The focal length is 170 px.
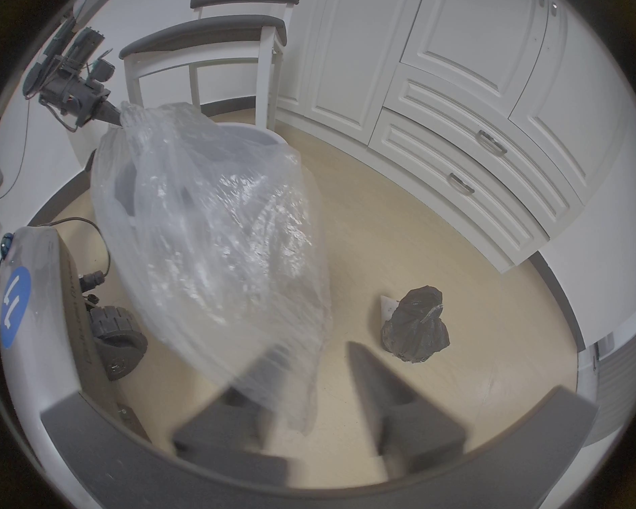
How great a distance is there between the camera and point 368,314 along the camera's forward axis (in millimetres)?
346

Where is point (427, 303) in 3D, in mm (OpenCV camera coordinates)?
(155, 68, 217)

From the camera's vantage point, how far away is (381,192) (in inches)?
24.54

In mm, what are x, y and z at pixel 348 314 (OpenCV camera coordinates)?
(62, 120, 339)

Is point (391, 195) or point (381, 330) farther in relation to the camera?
point (391, 195)

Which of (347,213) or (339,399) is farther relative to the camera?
(347,213)

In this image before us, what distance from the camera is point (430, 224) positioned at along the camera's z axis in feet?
1.908

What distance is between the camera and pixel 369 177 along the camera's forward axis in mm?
672

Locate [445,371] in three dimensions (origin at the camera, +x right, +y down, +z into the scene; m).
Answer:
(0.288, 0.263, 0.295)

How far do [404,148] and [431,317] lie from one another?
2.123ft

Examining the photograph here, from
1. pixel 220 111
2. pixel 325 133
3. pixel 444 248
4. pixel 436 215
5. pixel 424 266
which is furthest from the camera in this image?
pixel 220 111

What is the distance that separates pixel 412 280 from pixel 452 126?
20.58 inches

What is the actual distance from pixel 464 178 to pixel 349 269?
54.3 cm

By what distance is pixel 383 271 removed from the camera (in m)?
0.417

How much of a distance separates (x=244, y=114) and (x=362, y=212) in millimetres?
1081

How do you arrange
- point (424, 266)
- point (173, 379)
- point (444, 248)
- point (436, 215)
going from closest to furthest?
1. point (173, 379)
2. point (424, 266)
3. point (444, 248)
4. point (436, 215)

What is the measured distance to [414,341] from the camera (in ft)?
0.652

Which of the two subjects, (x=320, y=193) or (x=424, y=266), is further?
(x=320, y=193)

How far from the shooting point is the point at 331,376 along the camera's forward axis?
0.877 ft

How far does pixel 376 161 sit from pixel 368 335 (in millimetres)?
699

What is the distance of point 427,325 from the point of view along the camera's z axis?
0.636ft

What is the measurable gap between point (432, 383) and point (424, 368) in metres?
0.042

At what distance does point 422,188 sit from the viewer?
0.622 m
